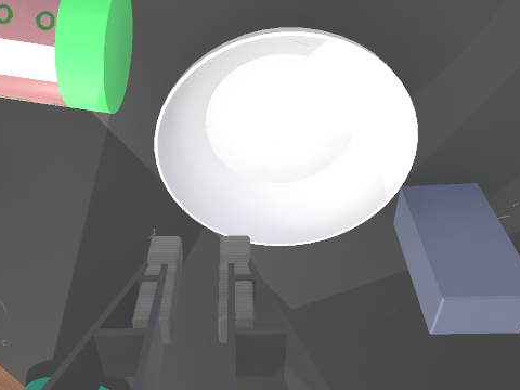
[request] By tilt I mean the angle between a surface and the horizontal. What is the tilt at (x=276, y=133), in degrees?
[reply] About 0 degrees.
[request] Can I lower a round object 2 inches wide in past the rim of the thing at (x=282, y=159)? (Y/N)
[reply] Y.
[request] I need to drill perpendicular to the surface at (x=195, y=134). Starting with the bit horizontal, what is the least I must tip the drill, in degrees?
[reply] About 52 degrees.
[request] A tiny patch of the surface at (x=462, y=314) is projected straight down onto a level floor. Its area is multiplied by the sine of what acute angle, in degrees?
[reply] About 90 degrees.
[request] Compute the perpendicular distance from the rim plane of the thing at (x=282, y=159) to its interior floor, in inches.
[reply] About 1 inch.
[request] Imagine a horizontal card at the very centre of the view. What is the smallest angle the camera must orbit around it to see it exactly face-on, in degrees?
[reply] About 41 degrees.
